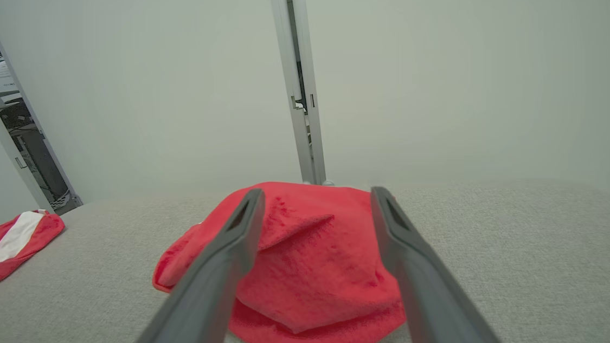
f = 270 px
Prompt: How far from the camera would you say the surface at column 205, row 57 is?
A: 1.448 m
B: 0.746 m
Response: B: 0.746 m

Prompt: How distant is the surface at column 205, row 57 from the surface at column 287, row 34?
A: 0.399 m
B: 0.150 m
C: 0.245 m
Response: C: 0.245 m

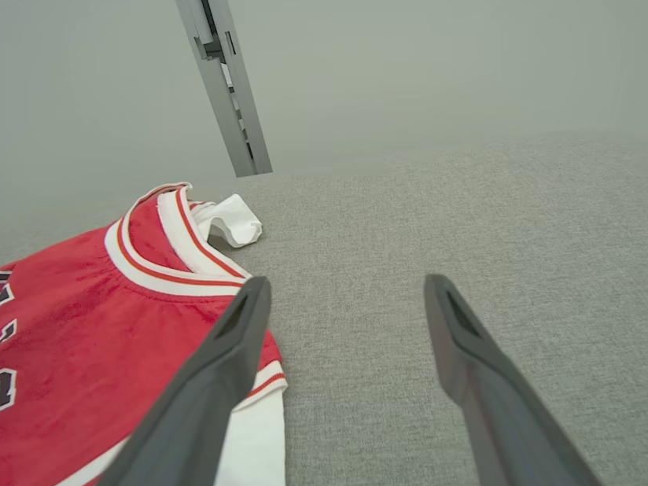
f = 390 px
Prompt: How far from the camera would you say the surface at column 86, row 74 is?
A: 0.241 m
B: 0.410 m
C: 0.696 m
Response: C: 0.696 m

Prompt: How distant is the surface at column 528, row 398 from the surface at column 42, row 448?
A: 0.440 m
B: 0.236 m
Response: B: 0.236 m

